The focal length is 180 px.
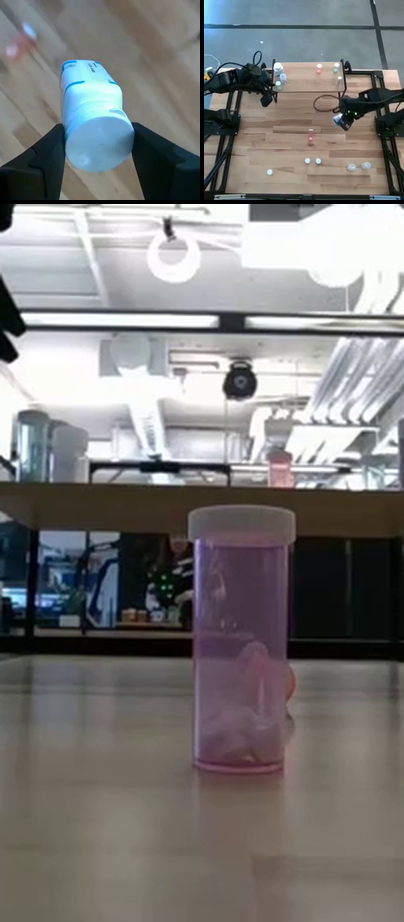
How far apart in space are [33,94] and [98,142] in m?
0.239

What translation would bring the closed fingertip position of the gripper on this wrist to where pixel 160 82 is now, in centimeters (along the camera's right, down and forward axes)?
(9.5, -4.7, 18.7)

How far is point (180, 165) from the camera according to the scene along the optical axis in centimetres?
6.2

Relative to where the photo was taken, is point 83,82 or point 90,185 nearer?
point 83,82

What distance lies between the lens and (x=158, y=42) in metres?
0.290

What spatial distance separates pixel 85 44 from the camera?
292 mm

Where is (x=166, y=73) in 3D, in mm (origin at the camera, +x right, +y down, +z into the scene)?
(103, -42, 294)

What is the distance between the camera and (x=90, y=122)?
3.51 inches

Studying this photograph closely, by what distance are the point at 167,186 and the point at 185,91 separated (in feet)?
0.847

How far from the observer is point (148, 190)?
82 millimetres

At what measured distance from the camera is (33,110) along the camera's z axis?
0.306 m

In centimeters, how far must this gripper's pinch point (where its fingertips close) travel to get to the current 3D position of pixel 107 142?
1.4

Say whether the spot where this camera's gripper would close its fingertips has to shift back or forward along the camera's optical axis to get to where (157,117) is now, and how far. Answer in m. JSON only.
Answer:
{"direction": "forward", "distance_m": 0.193}

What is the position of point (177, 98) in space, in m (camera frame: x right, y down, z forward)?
(0.121, -0.003, 0.298)

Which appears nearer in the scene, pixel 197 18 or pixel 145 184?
pixel 145 184

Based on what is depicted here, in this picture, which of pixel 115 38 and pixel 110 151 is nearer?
pixel 110 151

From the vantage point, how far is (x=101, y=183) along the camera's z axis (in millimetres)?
316

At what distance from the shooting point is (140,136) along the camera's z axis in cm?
8.9

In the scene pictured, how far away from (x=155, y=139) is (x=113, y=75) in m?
0.221

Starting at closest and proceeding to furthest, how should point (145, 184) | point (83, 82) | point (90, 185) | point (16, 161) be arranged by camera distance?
point (16, 161) < point (145, 184) < point (83, 82) < point (90, 185)

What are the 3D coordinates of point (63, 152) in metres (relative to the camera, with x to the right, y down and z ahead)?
(-0.019, 0.027, 0.091)

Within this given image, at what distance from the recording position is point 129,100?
0.300 metres

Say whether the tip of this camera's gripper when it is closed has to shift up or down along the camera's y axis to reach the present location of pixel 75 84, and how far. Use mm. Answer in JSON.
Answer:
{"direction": "up", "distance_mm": 29}

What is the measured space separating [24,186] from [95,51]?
268mm

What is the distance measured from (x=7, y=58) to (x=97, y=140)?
0.901 feet

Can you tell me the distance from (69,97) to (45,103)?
21.2 cm

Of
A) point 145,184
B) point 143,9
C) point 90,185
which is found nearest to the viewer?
point 145,184
